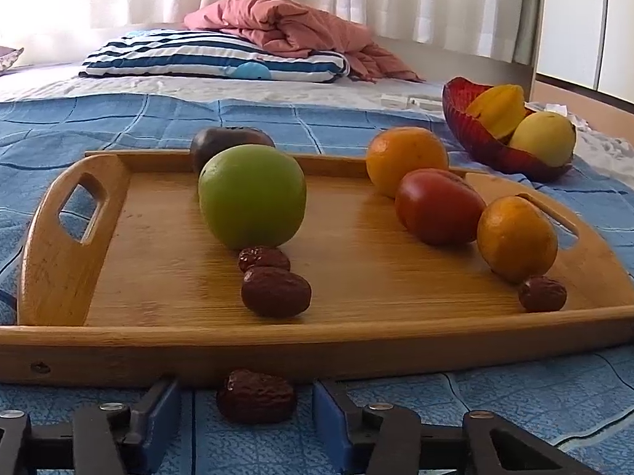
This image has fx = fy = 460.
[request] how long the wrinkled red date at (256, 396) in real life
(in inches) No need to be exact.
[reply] Roughly 1 inch.
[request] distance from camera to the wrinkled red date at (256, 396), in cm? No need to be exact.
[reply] That's 15 centimetres.
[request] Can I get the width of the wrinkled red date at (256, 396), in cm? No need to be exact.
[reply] 2 centimetres or so.
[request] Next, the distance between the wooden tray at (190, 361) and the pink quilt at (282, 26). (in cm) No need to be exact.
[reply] The distance is about 113 centimetres.
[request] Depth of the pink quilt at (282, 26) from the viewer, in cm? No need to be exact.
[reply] The camera is 106 centimetres from the pink quilt at (282, 26).
